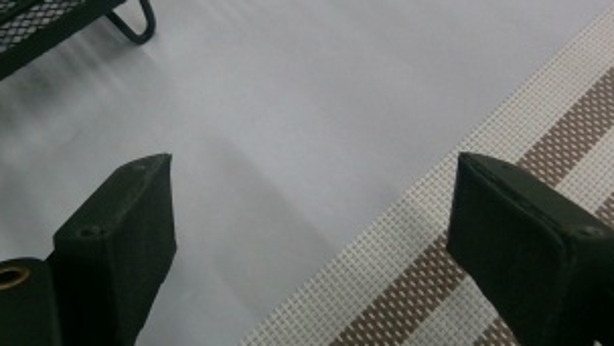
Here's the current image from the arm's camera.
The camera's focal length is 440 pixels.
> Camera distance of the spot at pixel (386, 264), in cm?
Roughly 11.7 centimetres.
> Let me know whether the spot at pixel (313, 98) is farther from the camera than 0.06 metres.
Yes.
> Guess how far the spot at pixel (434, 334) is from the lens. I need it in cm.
I'd estimate 11.1 centimetres.
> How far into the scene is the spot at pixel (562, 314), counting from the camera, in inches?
Around 2.8 inches.
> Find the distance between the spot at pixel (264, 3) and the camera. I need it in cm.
Maybe 15.2 centimetres.
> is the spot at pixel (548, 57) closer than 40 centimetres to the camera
Yes.
